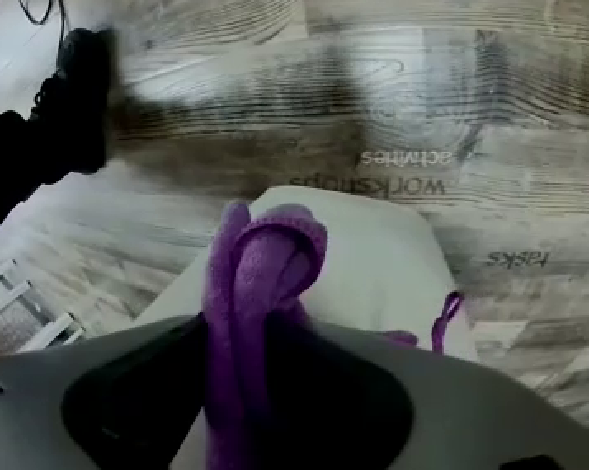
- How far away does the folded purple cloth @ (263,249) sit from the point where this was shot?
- It's roughly 0.105 meters from the lens.
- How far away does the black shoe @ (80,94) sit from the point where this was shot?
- It's roughly 0.263 meters from the lens.
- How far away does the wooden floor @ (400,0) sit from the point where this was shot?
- It's roughly 0.182 meters from the lens.
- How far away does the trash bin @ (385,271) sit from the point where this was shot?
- It's roughly 0.201 meters from the lens.
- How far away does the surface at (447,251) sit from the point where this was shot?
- It's roughly 0.325 meters from the lens.
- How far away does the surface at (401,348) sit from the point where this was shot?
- It's roughly 0.079 meters from the lens.
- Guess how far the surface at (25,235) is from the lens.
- It's 0.802 meters away.
